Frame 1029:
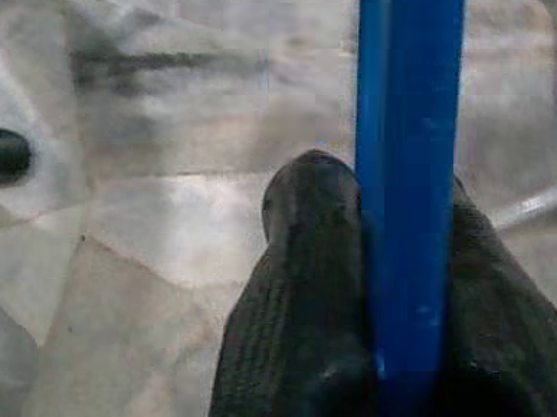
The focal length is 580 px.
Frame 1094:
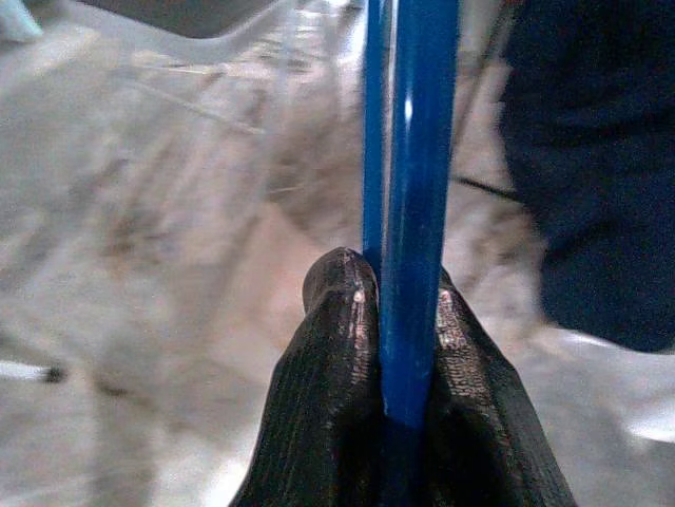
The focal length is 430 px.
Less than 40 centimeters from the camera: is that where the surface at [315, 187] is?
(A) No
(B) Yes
A
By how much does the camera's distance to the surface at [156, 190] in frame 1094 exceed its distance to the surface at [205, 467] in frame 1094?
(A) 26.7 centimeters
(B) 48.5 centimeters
A
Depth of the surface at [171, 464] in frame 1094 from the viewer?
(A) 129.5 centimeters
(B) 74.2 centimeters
B
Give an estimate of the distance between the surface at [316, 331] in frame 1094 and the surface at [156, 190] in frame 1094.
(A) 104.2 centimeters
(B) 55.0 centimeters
A
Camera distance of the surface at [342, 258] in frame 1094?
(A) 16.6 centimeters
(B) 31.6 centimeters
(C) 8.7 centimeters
C
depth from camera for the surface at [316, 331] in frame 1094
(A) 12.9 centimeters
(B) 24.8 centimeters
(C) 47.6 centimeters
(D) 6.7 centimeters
D
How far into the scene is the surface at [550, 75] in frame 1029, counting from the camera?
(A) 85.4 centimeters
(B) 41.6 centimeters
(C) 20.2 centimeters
A
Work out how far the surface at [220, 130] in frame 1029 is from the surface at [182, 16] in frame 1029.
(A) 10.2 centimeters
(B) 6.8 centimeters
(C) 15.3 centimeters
C
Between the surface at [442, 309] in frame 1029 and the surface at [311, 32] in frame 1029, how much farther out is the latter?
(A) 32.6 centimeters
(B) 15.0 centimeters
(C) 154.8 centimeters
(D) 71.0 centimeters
D
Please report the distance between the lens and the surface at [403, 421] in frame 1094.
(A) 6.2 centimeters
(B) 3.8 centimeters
A
